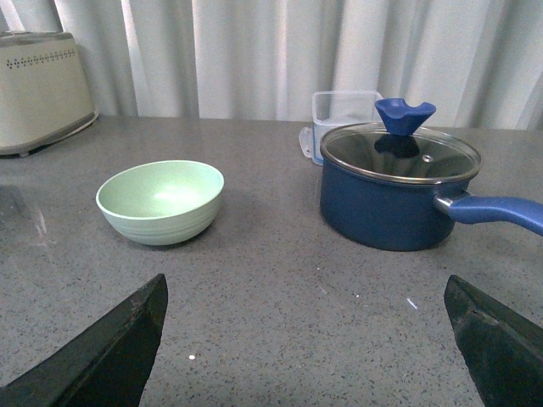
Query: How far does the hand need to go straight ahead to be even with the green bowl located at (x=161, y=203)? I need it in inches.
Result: about 11.7 inches
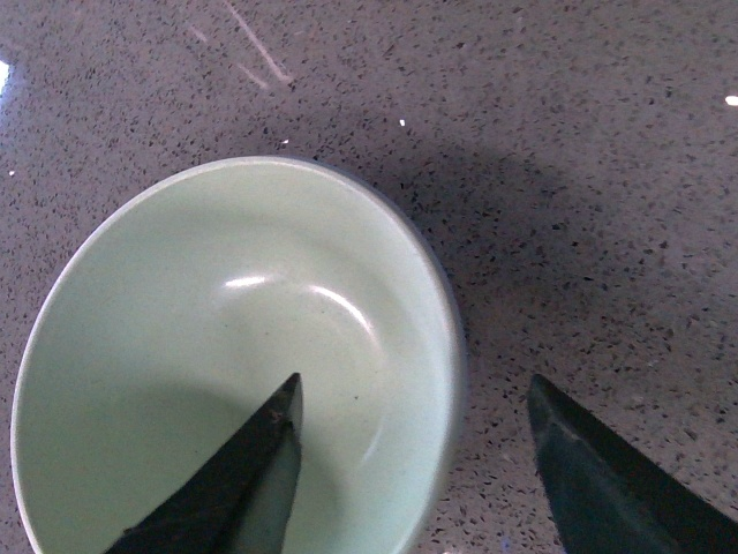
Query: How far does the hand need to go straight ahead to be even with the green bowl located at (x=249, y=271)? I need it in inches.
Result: about 3.7 inches
